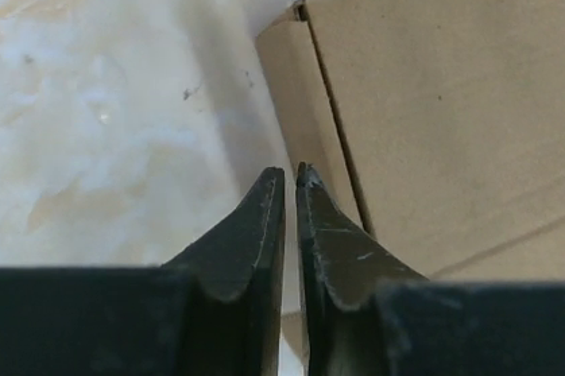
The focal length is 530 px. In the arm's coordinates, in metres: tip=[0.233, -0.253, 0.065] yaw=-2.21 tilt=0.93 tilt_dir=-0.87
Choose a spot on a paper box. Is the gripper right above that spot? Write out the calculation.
Paper box: at (509, 84)
Going straight down, the gripper lands at: (250, 167)
Offset right in the picture ≈ 0.071 m
Offset up in the picture ≈ 0.029 m
Picture right, in the arm's axes = (cos(yaw), sin(yaw)) = (cos(-2.21), sin(-2.21)) = (-0.597, -0.803)
Picture up, in the arm's axes = (-sin(yaw), cos(yaw)) = (0.803, -0.597)
Move = offset right * picture right + offset up * picture up = 0.071 * (-0.597, -0.803) + 0.029 * (0.803, -0.597) = (-0.019, -0.074) m
Goal = tip + move = (0.233, -0.253) + (-0.019, -0.074) = (0.214, -0.327) m
Distance to move = sqrt((-0.019)^2 + (-0.074)^2) = 0.076 m
Lined up (within 0.02 m)? 0.076 >= 0.02, so no
